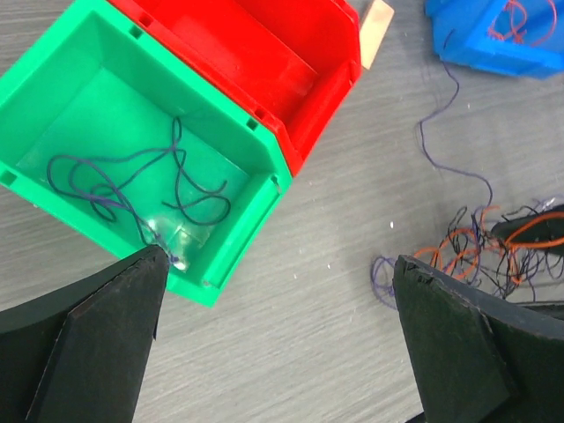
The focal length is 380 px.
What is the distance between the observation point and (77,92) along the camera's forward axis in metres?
0.283

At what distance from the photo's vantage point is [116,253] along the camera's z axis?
0.220 m

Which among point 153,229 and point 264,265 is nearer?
point 153,229

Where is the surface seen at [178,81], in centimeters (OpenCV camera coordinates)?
(-6.6, -8.3, 24.4)

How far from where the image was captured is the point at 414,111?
39.9cm

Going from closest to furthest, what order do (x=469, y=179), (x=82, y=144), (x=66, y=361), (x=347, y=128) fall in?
(x=66, y=361)
(x=82, y=144)
(x=347, y=128)
(x=469, y=179)

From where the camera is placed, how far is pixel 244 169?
32.4 cm

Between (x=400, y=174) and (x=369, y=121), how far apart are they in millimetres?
63

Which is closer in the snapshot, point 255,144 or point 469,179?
point 255,144

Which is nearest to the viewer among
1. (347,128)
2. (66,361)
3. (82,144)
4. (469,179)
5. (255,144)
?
(66,361)

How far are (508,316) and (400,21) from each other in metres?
0.404

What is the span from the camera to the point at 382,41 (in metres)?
0.390

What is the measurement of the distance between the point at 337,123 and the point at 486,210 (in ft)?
0.673

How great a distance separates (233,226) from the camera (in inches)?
11.06

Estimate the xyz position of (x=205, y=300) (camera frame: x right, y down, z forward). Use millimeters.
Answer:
(-54, 63, 269)

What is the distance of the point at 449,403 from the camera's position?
89 mm

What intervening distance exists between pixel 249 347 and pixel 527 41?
45.9 centimetres

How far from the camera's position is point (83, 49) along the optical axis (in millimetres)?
247

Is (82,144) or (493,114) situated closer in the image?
(82,144)

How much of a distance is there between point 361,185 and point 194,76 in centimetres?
19.6

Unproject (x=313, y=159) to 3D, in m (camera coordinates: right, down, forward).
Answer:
(0.029, -0.048, 0.355)

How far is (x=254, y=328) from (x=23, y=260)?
0.181m

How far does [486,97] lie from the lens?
1.434 ft
